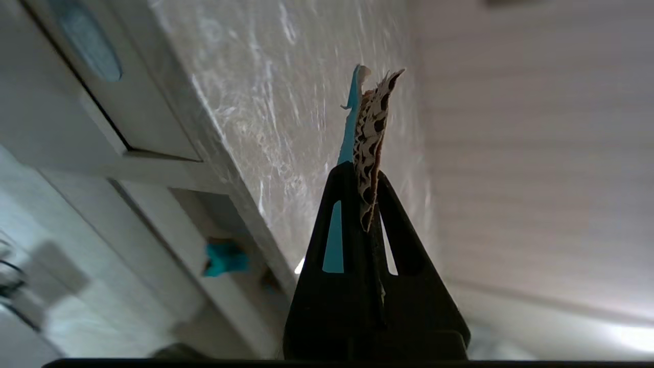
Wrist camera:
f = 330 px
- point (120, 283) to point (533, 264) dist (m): 1.21
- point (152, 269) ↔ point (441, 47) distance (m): 1.07
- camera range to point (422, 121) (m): 0.73
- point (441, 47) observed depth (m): 0.61
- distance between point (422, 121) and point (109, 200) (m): 0.90
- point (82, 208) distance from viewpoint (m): 0.91
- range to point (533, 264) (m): 0.85
